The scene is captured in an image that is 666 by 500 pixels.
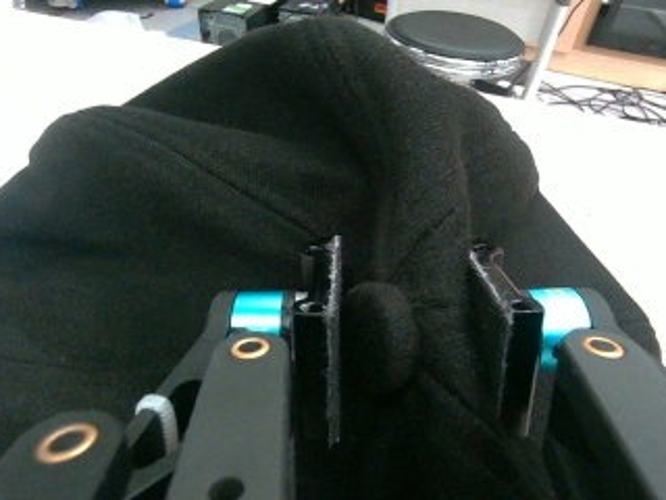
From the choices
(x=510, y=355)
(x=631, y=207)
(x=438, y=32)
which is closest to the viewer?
(x=510, y=355)

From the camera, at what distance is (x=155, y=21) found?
240.1 centimetres

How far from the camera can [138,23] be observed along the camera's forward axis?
2336 mm

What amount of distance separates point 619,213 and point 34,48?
465 millimetres

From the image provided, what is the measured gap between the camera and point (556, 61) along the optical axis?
2.129 m

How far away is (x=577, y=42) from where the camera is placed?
206.7cm

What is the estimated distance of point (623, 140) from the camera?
35.8 centimetres

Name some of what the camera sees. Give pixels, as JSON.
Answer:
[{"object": "cap", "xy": [223, 188]}]

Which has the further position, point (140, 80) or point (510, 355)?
point (140, 80)

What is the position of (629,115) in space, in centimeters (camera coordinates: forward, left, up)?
(188.3, -127.5, 57.7)

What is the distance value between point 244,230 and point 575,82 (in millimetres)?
2441

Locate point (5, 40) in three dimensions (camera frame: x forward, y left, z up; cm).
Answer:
(39.1, 27.7, 17.7)

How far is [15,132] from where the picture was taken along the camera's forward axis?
28.4 cm

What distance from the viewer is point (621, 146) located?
34.9cm

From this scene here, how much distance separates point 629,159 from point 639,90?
2270 mm

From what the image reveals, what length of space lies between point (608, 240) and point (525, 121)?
13.3 cm

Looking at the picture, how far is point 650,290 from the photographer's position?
0.233 m

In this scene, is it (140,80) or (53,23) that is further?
(53,23)
